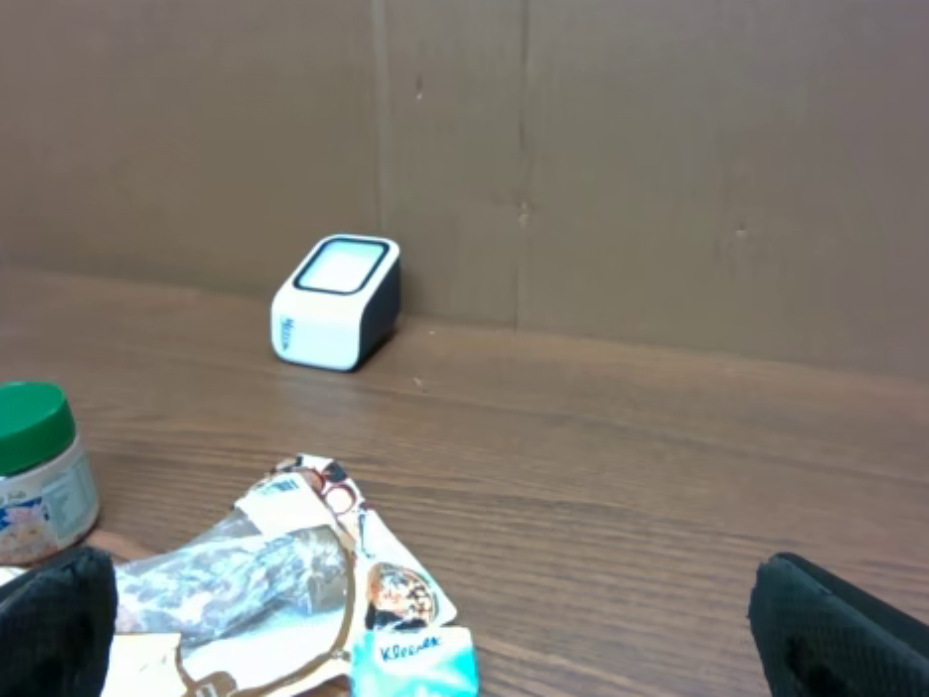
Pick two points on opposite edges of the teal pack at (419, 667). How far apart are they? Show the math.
Physical span ≈ 5.1 cm
Edges: (352, 667), (475, 667)
Span in the image = 475 - 352 = 123 px
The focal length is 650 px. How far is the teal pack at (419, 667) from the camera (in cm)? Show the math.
Depth = focal length * physical span / span in the image = 650 * 5.1 / 123 = 27.0 cm
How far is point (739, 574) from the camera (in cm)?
34.8
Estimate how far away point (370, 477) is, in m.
0.432
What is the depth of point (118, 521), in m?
0.393
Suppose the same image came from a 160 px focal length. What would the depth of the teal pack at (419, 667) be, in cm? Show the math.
Depth = focal length * physical span / span in the image = 160 * 5.1 / 123 = 6.6 cm
